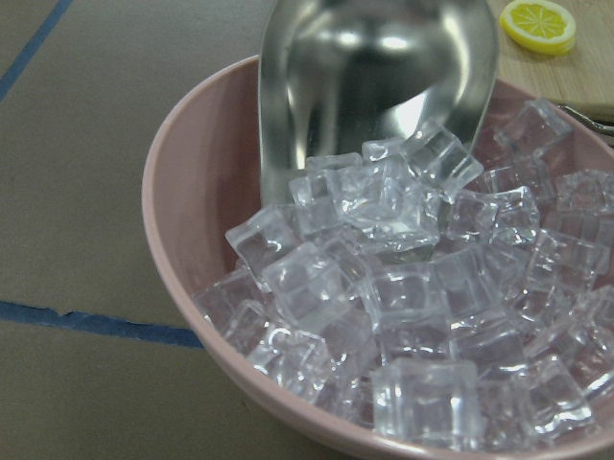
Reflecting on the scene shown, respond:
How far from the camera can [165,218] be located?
177mm

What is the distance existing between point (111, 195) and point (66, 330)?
86 mm

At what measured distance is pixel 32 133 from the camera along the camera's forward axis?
0.291m

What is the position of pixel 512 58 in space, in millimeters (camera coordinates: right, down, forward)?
(170, -144, 368)

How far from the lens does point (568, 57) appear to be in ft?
1.235

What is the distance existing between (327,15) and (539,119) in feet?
0.380

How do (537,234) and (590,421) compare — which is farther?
(537,234)

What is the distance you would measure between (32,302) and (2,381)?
0.041 m

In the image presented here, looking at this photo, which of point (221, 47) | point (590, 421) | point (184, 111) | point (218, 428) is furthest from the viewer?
point (221, 47)

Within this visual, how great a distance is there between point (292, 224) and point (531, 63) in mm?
313

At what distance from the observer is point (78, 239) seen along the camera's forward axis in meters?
0.254

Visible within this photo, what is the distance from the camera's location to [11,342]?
0.220 meters

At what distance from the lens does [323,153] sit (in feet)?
0.666

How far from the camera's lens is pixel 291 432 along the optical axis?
21.1cm

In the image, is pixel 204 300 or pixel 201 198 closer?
pixel 204 300

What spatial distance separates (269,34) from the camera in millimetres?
190

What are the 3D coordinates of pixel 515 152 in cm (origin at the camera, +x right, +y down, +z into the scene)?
(10.5, -4.0, 22.5)

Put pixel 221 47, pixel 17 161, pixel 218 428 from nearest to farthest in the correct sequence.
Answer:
pixel 218 428, pixel 17 161, pixel 221 47

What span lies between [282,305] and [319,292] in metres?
0.013

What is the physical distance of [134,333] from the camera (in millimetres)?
229

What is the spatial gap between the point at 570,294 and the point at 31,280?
256 mm

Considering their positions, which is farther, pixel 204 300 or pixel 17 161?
pixel 17 161

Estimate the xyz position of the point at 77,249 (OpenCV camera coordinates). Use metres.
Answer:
(-0.129, 0.010, 0.250)
